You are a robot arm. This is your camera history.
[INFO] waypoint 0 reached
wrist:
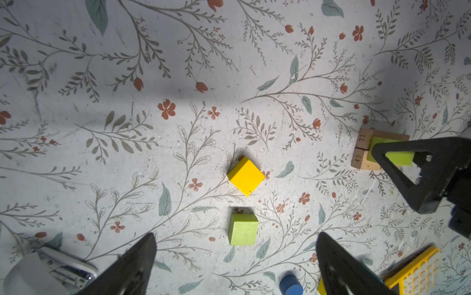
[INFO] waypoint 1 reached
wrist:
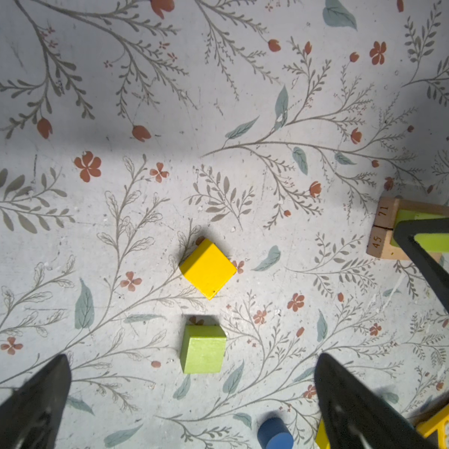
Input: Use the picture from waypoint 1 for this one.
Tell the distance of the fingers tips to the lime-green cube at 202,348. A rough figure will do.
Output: 105 millimetres.
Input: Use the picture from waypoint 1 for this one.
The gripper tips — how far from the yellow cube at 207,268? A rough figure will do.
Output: 91 millimetres.
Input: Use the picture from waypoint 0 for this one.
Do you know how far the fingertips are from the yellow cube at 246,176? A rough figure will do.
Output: 90 millimetres.
